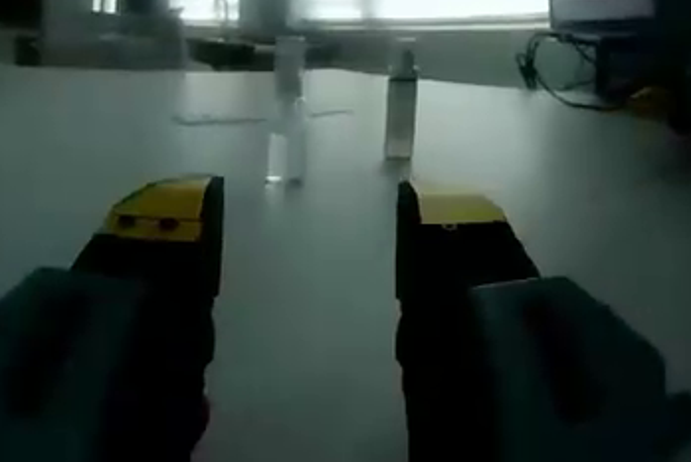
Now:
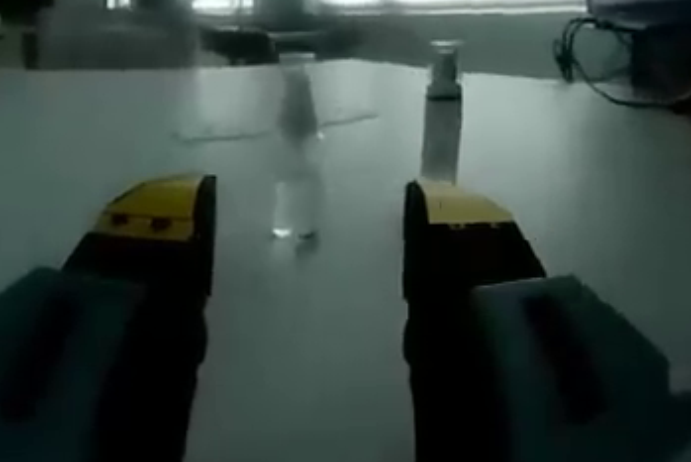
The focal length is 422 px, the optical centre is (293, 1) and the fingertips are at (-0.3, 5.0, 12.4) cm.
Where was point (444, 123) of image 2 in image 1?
[401, 101]
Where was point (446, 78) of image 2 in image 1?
[405, 65]
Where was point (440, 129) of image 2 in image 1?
[398, 106]
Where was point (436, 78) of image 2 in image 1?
[398, 65]
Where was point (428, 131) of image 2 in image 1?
[389, 111]
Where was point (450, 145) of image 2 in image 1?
[405, 119]
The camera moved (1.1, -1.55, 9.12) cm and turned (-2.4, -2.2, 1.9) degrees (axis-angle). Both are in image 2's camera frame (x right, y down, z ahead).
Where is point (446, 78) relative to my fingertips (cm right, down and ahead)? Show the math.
Match in image 1: (405, 65)
Lens distortion: small
With the camera's turn undone = (405, 65) rotated by (2.4, 2.2, -1.9) degrees = (424, 44)
Shift in y = 44 − 78 = -34 px
Pixels from centre = 44 − 1 = 43 px
Depth = (focal length × move down − pixels from centre × move ahead) / shift = (422 × (-1.55) − 43 × 9.12) / (-34) = (-654.1 − 392.16) / (-34) = -1046.26 / (-34) = 30.8 cm
Right of the camera ≈ 11.9 cm
Down from the camera ≈ 6.0 cm
Offset = (right, down, depth) − fingertips = (11.9, 6.0, 30.8) − (-0.3, 5.0, 12.4) = (12.2, 1.0, 18.4) cm
Between the fingers? no
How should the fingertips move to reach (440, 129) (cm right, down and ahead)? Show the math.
Match in image 1: (398, 106)
Lens distortion: too large to triangulate
Depth by eye ≈ 29.9 cm
Right of the camera ≈ 11.3 cm
Down from the camera ≈ 9.9 cm
Offset = (right, down, depth) − fingertips = (11.3, 9.9, 29.9) − (-0.3, 5.0, 12.4) = (11.6, 4.9, 17.5) cm
Between the fingers? no
